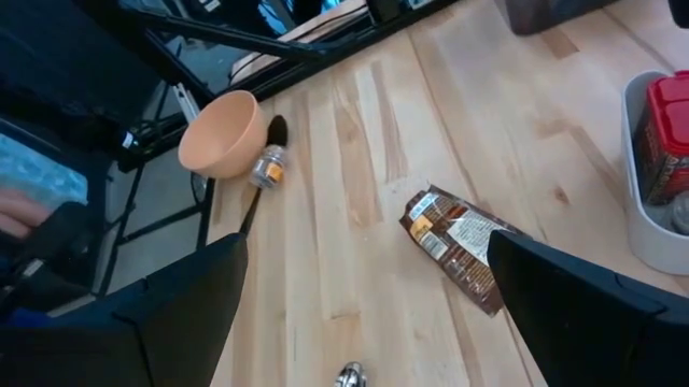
What's the approach distance from the fingertips to the red-lidded jar near <661, 135>? Write numbers in words.
Answer:
Thirteen centimetres
how much left or right till im lined up with the red-lidded jar near <661, 135>
Write numbers in words.
Answer:
Right twenty centimetres
